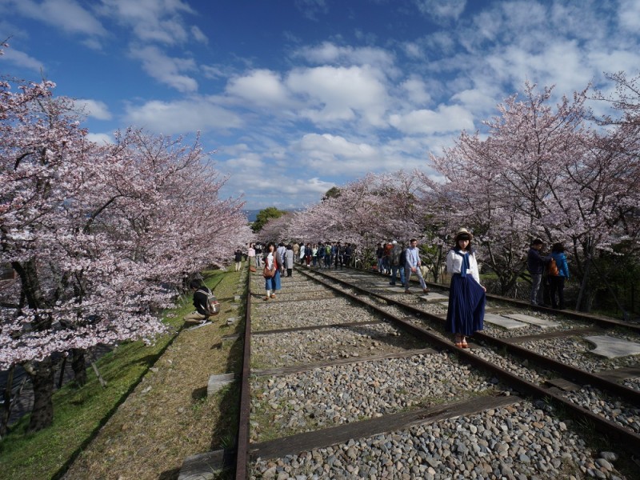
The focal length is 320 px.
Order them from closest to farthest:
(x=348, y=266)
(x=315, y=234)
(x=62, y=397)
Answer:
1. (x=62, y=397)
2. (x=348, y=266)
3. (x=315, y=234)

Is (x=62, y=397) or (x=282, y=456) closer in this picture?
(x=282, y=456)

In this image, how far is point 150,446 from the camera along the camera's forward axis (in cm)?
329

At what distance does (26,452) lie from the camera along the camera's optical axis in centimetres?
525

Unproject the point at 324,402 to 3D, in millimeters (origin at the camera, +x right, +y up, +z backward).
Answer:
(49, -1814, -3602)

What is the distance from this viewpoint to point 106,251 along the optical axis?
7133mm

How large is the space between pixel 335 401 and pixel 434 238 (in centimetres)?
1379

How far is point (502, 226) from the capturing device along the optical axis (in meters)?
11.3

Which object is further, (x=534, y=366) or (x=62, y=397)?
(x=62, y=397)

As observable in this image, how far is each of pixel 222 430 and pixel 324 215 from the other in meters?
28.1

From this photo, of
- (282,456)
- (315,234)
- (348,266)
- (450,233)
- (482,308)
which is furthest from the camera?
(315,234)

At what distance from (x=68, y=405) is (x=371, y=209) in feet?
65.0

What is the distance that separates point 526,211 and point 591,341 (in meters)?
5.98

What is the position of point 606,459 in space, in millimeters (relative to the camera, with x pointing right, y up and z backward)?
(2254, -1726, -2527)

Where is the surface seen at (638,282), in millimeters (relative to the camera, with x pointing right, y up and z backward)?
(13501, -1813, -13617)

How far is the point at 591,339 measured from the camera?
5.15 meters

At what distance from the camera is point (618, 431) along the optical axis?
8.67 ft

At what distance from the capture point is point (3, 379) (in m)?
12.4

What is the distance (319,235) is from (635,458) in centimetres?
3048

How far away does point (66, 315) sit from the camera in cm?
623

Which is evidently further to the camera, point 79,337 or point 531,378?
point 79,337

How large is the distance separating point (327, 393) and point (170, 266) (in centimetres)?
707

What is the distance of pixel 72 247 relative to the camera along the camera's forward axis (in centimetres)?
646
